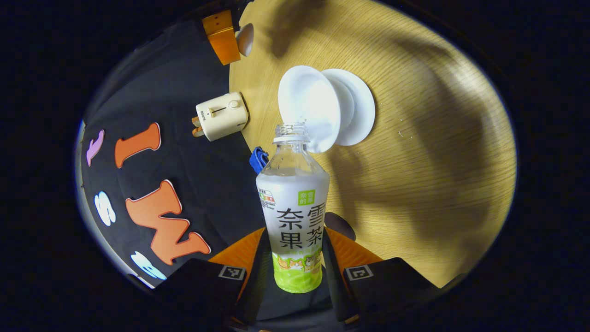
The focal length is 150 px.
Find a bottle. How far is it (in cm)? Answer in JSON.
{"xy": [293, 179], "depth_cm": 9.8}
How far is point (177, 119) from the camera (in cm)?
44.9
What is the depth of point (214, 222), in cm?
49.7
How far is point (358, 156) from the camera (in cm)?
17.1
